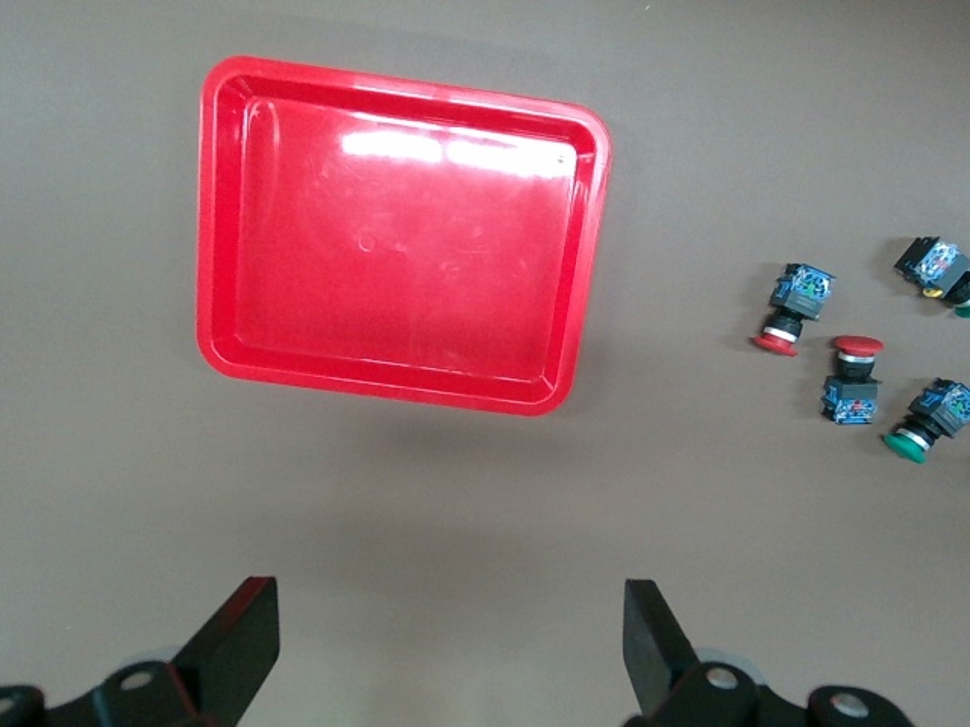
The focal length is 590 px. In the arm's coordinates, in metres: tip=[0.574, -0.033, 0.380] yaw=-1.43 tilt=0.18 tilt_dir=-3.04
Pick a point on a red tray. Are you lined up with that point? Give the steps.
Red tray: at (399, 227)
Going straight down, the gripper lands at: (480, 326)
Error right in the picture ≈ -0.069 m
Error up in the picture ≈ 0.090 m
Picture right, in the arm's axes = (cos(yaw), sin(yaw)) = (cos(-1.43), sin(-1.43)) = (0.140, -0.990)
Picture up, in the arm's axes = (-sin(yaw), cos(yaw)) = (0.990, 0.140)
Move = error right × picture right + error up × picture up = -0.069 × (0.140, -0.990) + 0.090 × (0.990, 0.140) = (0.079, 0.081) m
Goal = tip + move = (0.574, -0.033) + (0.079, 0.081) = (0.653, 0.048) m
Distance to move = √(0.079² + 0.081²) = 0.113 m
Lined up (within 0.02 m)? 0.113 ≥ 0.02, so no
